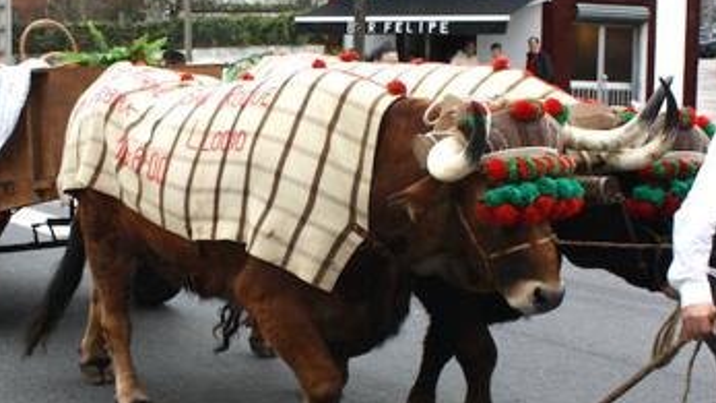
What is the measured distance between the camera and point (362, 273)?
520cm

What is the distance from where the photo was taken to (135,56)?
749cm

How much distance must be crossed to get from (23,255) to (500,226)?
724cm

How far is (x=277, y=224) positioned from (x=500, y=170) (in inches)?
41.3

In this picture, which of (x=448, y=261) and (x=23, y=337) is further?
(x=23, y=337)

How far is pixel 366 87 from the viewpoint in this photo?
197 inches

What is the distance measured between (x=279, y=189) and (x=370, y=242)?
0.42 meters

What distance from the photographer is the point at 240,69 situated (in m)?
6.77

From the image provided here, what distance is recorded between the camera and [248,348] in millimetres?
7830

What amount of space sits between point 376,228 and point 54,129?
324 cm

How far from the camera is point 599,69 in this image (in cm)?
3029

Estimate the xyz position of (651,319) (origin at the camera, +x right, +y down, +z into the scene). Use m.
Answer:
(2.01, 0.81, 9.15)

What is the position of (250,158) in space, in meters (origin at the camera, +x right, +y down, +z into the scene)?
(-0.43, -0.17, 5.15)

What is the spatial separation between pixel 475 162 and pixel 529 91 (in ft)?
2.34

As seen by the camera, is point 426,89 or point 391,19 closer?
point 426,89

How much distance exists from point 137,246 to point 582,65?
24845 millimetres

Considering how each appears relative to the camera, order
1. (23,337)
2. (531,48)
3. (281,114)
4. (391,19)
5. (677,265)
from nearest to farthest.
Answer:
(677,265), (281,114), (23,337), (531,48), (391,19)

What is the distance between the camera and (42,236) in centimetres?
1140

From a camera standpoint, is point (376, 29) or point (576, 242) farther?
point (376, 29)

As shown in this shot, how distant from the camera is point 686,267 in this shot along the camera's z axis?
419cm

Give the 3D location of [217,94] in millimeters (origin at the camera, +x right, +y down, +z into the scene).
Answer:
(-616, -472, 5663)

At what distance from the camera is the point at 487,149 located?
4456 millimetres

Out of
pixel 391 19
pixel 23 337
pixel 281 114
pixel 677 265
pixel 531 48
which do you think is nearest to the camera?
pixel 677 265
